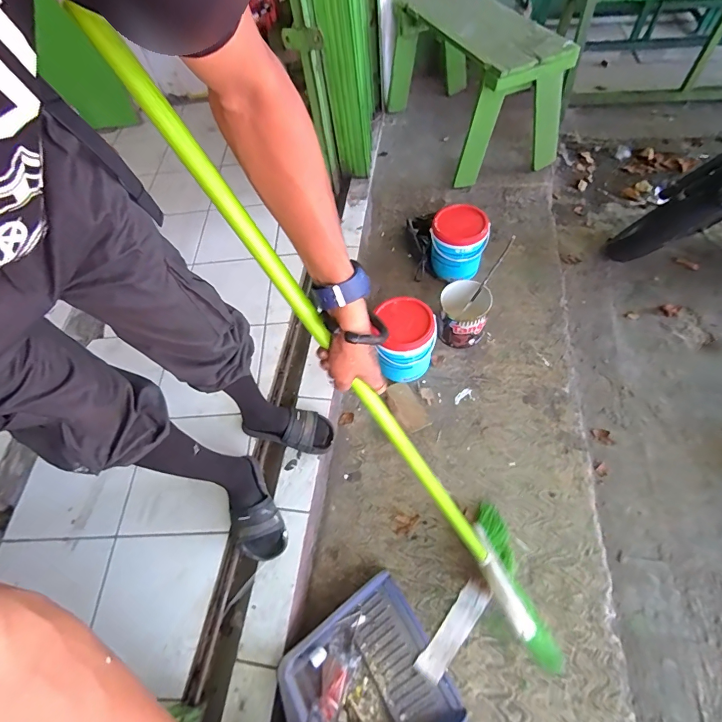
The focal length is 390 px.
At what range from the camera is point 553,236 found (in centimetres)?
141.3

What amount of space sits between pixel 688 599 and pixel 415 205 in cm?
141.6

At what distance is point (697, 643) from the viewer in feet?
2.79

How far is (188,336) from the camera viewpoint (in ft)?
2.10

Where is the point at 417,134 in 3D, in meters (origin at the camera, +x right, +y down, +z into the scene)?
(0.245, -0.990, 1.687)

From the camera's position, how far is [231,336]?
2.355 ft

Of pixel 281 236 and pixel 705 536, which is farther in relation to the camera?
pixel 281 236

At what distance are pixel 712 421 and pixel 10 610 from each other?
4.792 ft

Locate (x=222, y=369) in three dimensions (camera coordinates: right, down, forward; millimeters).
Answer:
(-264, 16, 737)

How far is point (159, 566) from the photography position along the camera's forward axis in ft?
2.91

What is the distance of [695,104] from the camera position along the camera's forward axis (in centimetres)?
168.8

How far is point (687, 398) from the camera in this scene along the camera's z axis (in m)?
1.10

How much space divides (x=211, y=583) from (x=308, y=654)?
0.26 meters

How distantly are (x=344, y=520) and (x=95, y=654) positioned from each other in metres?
0.74

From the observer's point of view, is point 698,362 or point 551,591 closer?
point 551,591

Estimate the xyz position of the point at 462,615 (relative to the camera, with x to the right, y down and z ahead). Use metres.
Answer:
(0.231, 0.577, 0.875)

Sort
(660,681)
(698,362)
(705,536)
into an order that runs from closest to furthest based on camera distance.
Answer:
(660,681) < (705,536) < (698,362)

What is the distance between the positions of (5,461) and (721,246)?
242.5 cm

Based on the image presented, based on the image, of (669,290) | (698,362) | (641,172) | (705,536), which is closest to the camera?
(705,536)

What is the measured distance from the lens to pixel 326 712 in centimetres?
78.3

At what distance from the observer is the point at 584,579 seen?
0.88 m

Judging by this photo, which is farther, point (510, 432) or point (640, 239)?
point (640, 239)

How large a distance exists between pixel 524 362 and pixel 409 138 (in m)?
1.15
